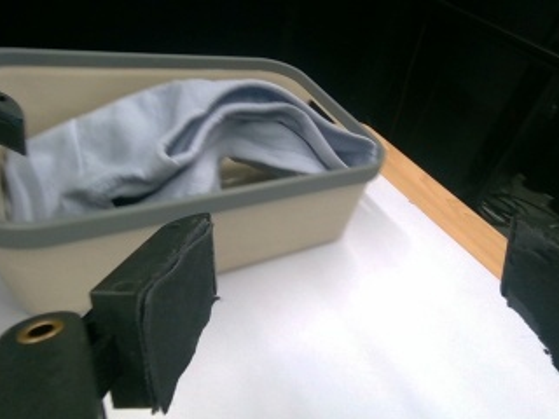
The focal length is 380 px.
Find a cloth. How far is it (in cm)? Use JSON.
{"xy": [173, 144], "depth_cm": 21.9}
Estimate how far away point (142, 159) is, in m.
0.219
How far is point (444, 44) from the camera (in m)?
1.241
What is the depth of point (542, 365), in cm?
29.6
